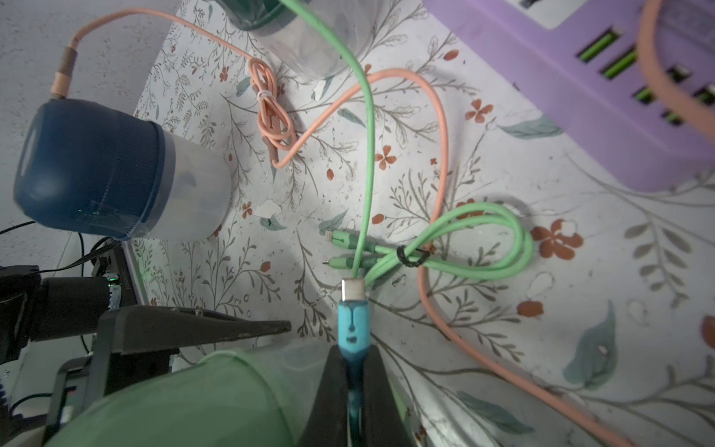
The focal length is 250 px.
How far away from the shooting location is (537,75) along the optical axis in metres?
0.102

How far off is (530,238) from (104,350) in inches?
7.77

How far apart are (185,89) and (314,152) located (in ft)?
0.874

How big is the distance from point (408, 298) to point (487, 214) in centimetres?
5.6

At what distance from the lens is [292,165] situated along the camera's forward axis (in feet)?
0.652

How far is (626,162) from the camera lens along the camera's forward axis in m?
0.088

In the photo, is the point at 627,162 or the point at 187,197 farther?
the point at 187,197

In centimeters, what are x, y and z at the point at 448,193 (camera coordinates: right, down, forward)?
(5.0, -1.3, 13.2)

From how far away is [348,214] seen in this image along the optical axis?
0.164 m

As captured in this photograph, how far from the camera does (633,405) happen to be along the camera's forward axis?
0.088 meters

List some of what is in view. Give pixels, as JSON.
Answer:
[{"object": "unconnected light green grinder", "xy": [186, 402]}, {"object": "blue cable plug", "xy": [350, 317]}]

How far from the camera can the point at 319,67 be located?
0.179 meters

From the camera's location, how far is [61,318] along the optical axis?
26.0 cm

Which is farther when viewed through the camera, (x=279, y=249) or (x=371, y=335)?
(x=279, y=249)

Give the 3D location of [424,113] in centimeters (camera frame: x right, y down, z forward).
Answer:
(4.1, -5.8, 14.6)

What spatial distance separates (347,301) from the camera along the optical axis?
0.083 metres

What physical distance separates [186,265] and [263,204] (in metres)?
0.123
